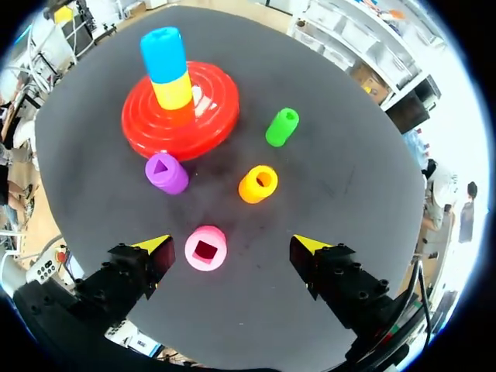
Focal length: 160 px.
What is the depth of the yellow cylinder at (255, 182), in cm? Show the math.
Actual size ≈ 2.8 cm
Opposite edges: (247, 173), (269, 196)
Apparent size = √((269 − 247)² + (196 − 173)²) = 32 px
Depth = focal length × actual size ÷ apparent size = 160 × 2.8 ÷ 32 = 14.0 cm
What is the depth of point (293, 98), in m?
0.24
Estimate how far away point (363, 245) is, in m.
0.20
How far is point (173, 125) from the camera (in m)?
0.17
